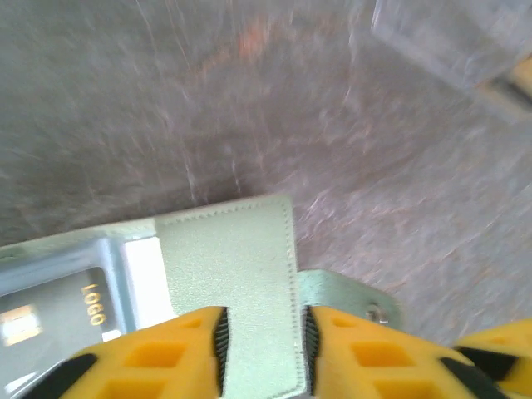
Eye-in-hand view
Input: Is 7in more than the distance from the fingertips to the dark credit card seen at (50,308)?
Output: yes
